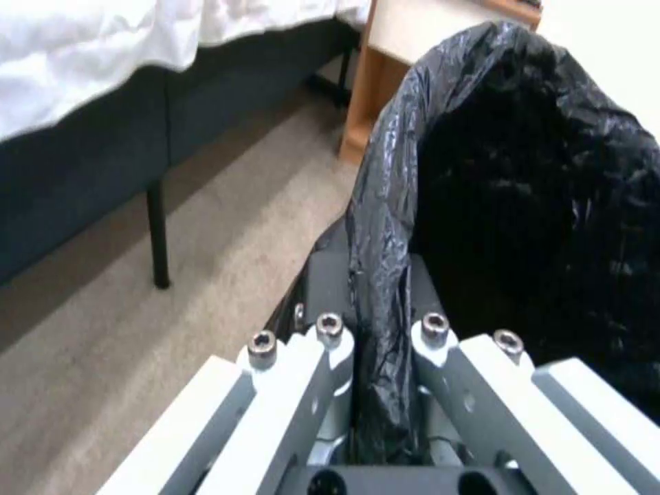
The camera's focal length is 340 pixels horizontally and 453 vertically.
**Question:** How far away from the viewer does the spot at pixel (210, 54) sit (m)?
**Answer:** about 0.495 m

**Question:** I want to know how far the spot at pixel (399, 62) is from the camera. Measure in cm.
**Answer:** about 117.7 cm

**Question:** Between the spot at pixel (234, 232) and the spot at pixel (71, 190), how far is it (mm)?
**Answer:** about 397 mm

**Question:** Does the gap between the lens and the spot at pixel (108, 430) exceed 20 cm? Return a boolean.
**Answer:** true

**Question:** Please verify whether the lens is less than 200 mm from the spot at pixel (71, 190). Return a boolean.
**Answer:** false

